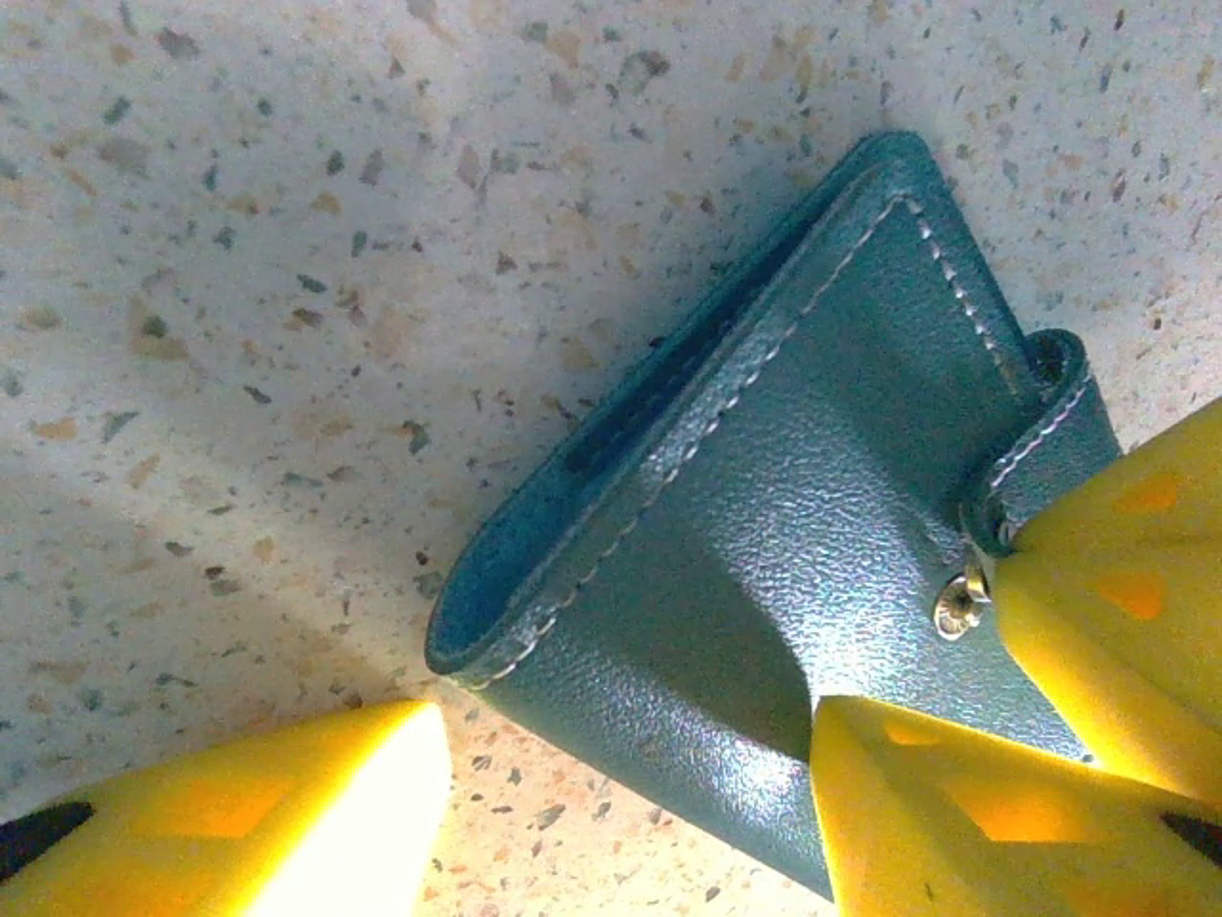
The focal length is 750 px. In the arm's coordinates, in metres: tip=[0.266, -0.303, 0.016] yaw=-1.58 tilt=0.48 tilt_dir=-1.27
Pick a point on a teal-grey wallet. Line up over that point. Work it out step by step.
Teal-grey wallet: at (736, 549)
Going straight down, the gripper lands at: (621, 730)
Offset right in the image ≈ 0.009 m
Offset up in the image ≈ 0.027 m
Image right, in the arm's axes = (cos(yaw), sin(yaw)) = (cos(-1.58), sin(-1.58)) = (-0.009, -1.000)
Image up, in the arm's axes = (-sin(yaw), cos(yaw)) = (1.000, -0.009)
Move = offset right × image right + offset up × image up = 0.009 × (-0.009, -1.000) + 0.027 × (1.000, -0.009) = (0.027, -0.009) m
Goal = tip + move = (0.266, -0.303) + (0.027, -0.009) = (0.293, -0.312) m
Distance to move = √(0.027² + (-0.009)²) = 0.028 m
Lined up already (within 0.02 m)? 0.028 ≥ 0.02, so no
